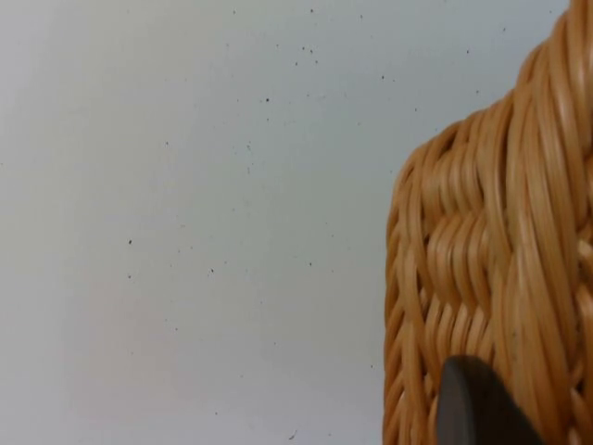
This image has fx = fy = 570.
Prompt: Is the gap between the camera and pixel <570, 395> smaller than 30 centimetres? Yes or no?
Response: Yes.

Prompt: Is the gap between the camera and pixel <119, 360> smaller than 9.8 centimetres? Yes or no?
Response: No.

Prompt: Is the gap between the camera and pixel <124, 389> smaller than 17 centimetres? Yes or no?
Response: No.

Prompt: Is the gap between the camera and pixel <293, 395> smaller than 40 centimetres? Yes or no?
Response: Yes.

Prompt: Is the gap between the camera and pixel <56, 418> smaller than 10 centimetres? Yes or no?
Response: No.

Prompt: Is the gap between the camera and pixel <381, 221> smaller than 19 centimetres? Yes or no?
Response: No.

